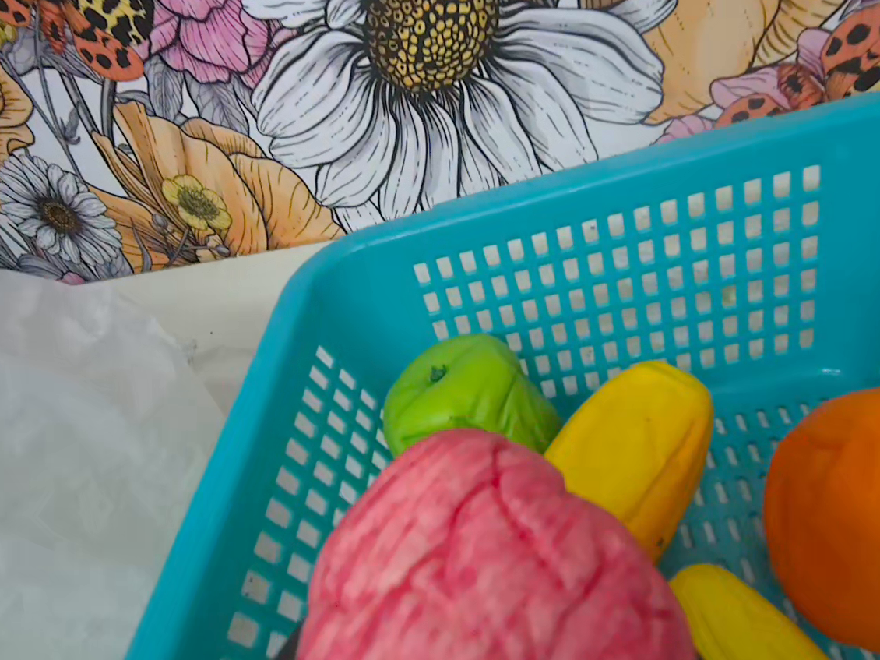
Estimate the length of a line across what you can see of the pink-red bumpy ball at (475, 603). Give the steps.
Physical size ≈ 5.2 cm
Endpoints: (308, 603), (678, 603)
Size in the image = 678 − 308 = 370 px
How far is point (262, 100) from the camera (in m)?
0.424
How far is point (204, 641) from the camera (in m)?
0.126
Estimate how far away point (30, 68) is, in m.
0.437
